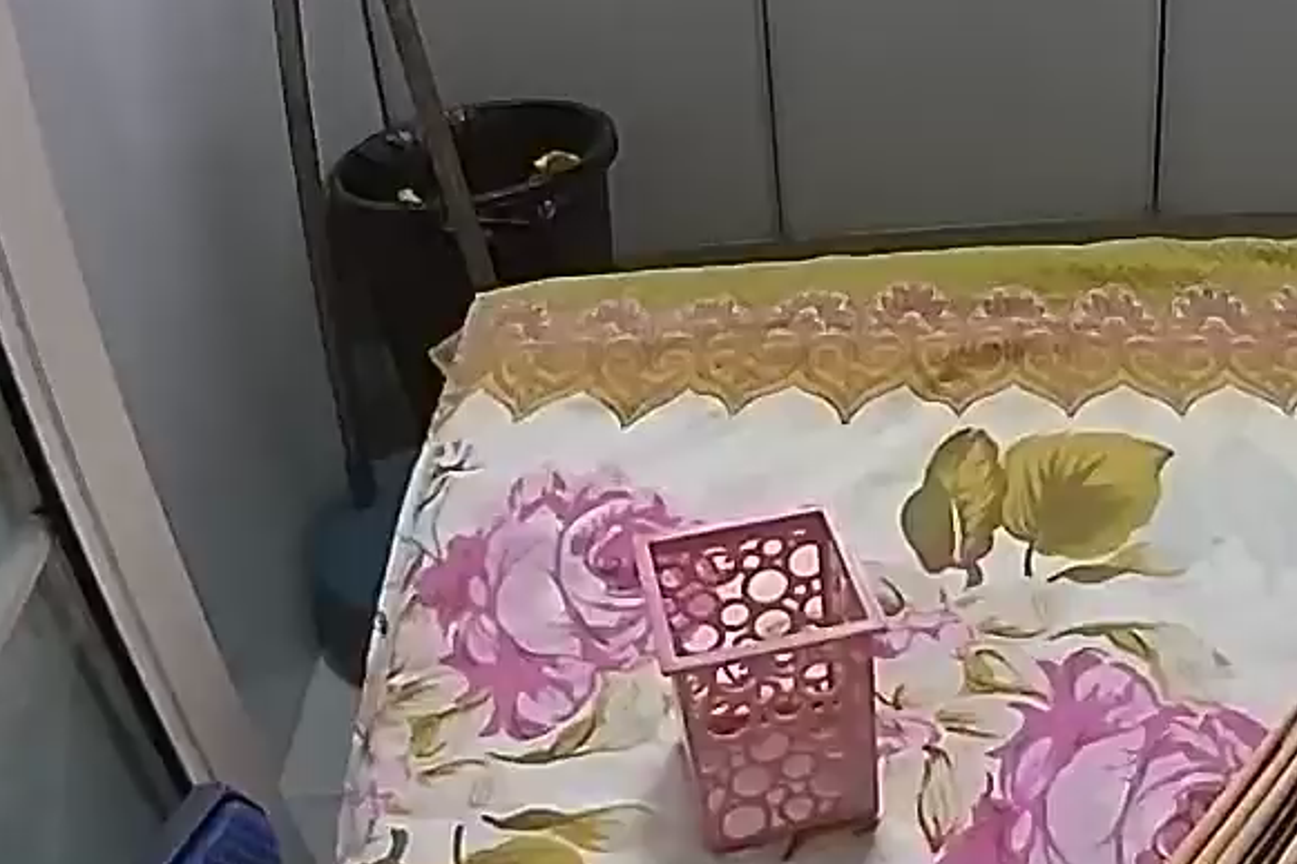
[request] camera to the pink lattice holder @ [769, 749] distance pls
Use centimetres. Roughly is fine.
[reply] 49 centimetres
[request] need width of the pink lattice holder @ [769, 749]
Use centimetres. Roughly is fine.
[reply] 7 centimetres
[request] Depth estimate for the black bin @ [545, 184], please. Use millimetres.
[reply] 1096 millimetres
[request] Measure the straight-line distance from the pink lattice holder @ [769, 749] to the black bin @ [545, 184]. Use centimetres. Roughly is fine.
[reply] 72 centimetres
